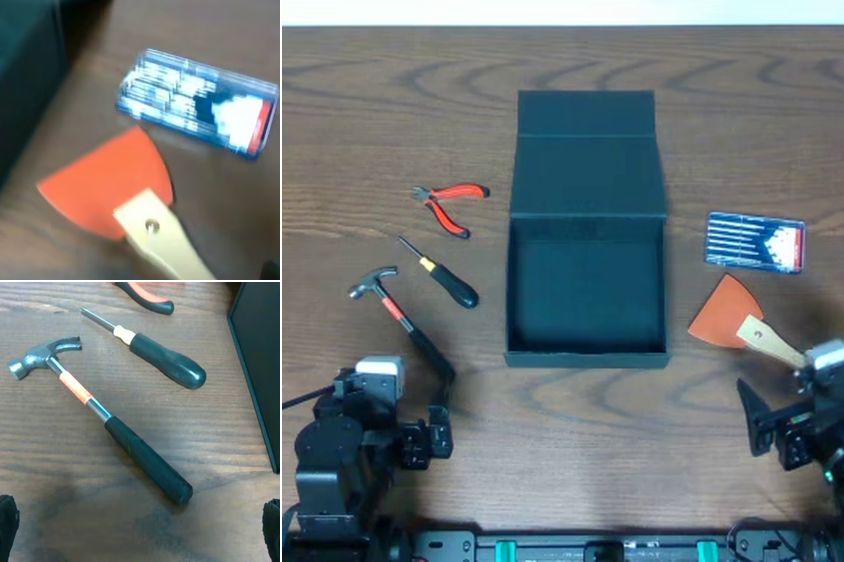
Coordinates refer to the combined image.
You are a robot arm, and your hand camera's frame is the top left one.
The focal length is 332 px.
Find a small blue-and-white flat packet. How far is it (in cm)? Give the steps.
Location: (196, 101)
Opposite edges: (123, 79), (271, 124)
Span in the image = sqrt((271 - 123)^2 + (124 - 79)^2) = 155 px
Actual span: about 13.6 cm
Distance from the camera = focal length * actual span / span in the image = 332 * 13.6 / 155 = 29.1 cm
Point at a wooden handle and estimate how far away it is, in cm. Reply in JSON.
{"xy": [177, 259], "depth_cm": 21.4}
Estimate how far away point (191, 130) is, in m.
0.279
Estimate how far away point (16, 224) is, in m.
0.245
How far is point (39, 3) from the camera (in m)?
0.261
